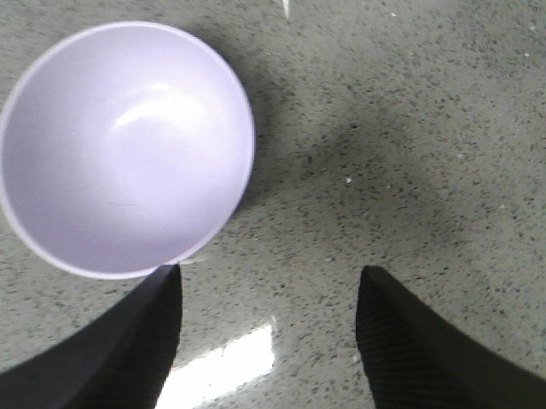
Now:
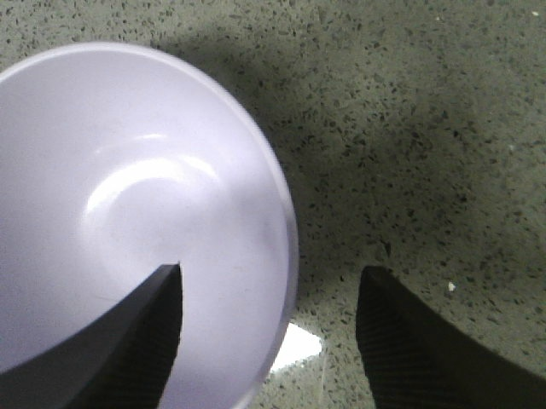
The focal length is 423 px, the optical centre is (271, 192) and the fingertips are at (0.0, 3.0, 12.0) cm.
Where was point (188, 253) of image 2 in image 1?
[177, 162]
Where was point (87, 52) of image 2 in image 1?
[129, 26]
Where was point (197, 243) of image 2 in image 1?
[184, 155]
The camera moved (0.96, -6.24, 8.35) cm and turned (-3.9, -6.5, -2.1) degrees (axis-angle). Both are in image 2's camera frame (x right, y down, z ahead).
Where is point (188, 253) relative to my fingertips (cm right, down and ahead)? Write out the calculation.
In image 1: (177, 162)
Lens distortion: small
Corrected for the turn = (177, 162) rotated by (3.9, 6.5, 2.1) degrees = (227, 131)
Parallax in y = 131 − 253 = -122 px
Pixels from centre = 131 − 192 = -61 px
Depth = (focal length × move down − pixels from centre × move ahead) ÷ parallax = (423 × (-6.24) − (-61) × 8.35) ÷ (-122) = (-2639.52 − (-509.35)) ÷ (-122) = -2130.17 ÷ (-122) = 17.5 cm
Right of the camera = (x − centre x) × depth ÷ focal length = (188 − 271) × 17.5 ÷ 423 = -3.4 cm
Down from the camera = (y − centre y) × depth ÷ focal length = (253 − 192) × 17.5 ÷ 423 = 2.5 cm
Offset = (right, down, depth) − fingertips = (-3.4, 2.5, 17.5) − (0.0, 3.0, 12.0) = (-3.4, -0.5, 5.5) cm
Would the fingertips close on that exact spot? no
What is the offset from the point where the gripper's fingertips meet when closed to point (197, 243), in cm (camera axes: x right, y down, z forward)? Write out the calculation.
In image 1: (184, 155)
Lens distortion: small
Corrected for the turn = (184, 155) rotated by (3.9, 6.5, 2.1) degrees = (234, 124)
Parallax in y = 124 − 243 = -119 px
Pixels from centre = 124 − 192 = -68 px
Depth = (focal length × move down − pixels from centre × move ahead) ÷ parallax = (423 × (-6.24) − (-68) × 8.35) ÷ (-119) = (-2639.52 − (-567.8)) ÷ (-119) = -2071.72 ÷ (-119) = 17.4 cm
Right of the camera = (x − centre x) × depth ÷ focal length = (197 − 271) × 17.4 ÷ 423 = -3.0 cm
Down from the camera = (y − centre y) × depth ÷ focal length = (243 − 192) × 17.4 ÷ 423 = 2.1 cm
Offset = (right, down, depth) − fingertips = (-3.0, 2.1, 17.4) − (0.0, 3.0, 12.0) = (-3.0, -0.9, 5.4) cm
Would the fingertips close on that exact spot? no
